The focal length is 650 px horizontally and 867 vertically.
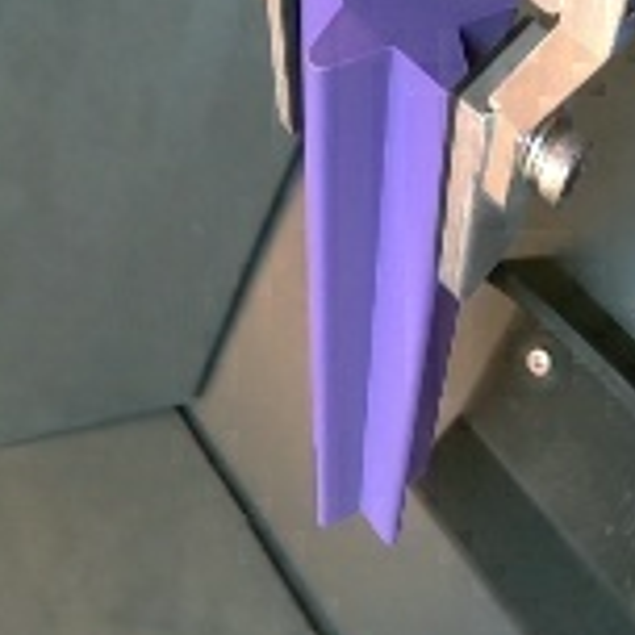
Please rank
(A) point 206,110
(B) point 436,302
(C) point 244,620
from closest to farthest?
(B) point 436,302 → (A) point 206,110 → (C) point 244,620

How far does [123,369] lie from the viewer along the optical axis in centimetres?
45.7

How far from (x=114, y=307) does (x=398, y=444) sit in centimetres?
30.4

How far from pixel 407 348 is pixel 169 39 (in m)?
0.271

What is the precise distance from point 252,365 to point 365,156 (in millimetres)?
320

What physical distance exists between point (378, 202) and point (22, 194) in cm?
33.6

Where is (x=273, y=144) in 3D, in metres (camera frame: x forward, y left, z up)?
(0.394, 0.026, 0.079)

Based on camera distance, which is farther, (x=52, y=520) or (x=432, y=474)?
(x=52, y=520)

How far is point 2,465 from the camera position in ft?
1.563

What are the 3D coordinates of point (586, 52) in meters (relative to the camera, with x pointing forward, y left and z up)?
(0.095, -0.041, 0.030)

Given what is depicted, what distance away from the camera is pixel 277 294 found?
42.0cm

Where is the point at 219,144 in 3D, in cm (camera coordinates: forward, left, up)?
(39.4, 5.8, 7.8)

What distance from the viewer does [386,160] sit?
127 mm

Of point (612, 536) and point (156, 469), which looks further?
point (156, 469)

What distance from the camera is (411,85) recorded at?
112 millimetres

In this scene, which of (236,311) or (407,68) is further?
(236,311)

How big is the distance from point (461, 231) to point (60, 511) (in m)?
0.410

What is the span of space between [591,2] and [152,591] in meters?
0.403

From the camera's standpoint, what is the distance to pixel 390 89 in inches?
4.62

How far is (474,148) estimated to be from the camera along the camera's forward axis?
0.104 metres

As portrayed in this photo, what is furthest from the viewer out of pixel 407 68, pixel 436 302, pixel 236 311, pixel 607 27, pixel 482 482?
pixel 236 311

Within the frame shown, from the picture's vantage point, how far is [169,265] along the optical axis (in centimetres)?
42.6

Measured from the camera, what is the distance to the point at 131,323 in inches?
17.43
